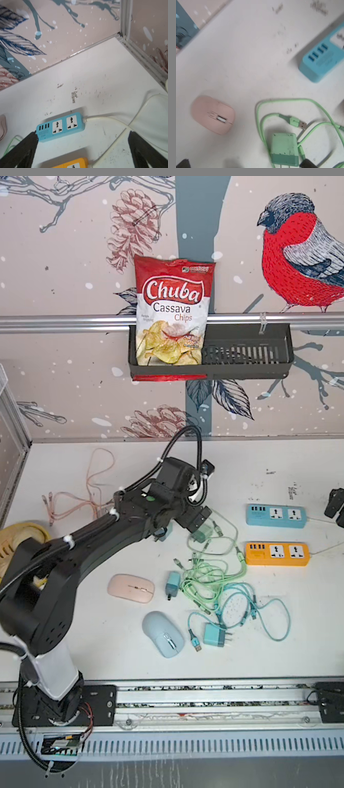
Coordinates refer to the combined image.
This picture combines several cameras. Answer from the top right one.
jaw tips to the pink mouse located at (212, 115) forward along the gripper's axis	126mm
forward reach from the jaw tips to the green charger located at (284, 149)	67mm
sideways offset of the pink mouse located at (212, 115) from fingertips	Left by 63mm
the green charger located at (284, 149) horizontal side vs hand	Right
